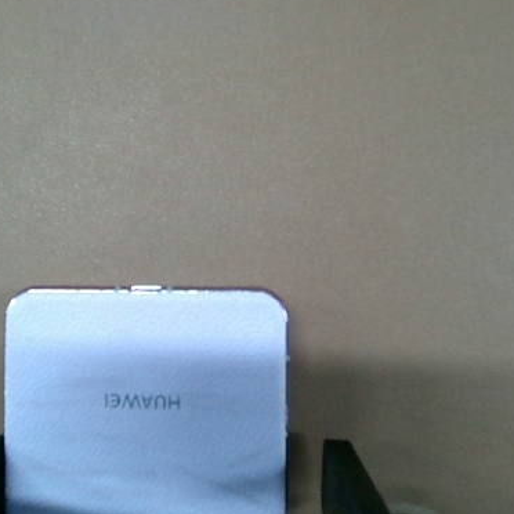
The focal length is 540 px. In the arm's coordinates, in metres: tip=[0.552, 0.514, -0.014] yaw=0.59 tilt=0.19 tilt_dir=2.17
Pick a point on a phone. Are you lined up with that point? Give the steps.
Phone: pixel (148, 408)
Going straight down, the gripper lands at: (170, 452)
Error right in the picture ≈ -0.004 m
Error up in the picture ≈ 0.019 m
Picture right, in the arm's axes = (cos(yaw), sin(yaw)) = (cos(0.59), sin(0.59)) = (0.831, 0.556)
Picture up, in the arm's axes = (-sin(yaw), cos(yaw)) = (-0.556, 0.831)
Move = error right * picture right + error up * picture up = -0.004 * (0.831, 0.556) + 0.019 * (-0.556, 0.831) = (-0.014, 0.014) m
Goal = tip + move = (0.552, 0.514) + (-0.014, 0.014) = (0.538, 0.528) m
Distance to move = sqrt((-0.014)^2 + 0.014^2) = 0.01980 m
Lined up (within 0.02 m)? 0.01980 < 0.02, so yes
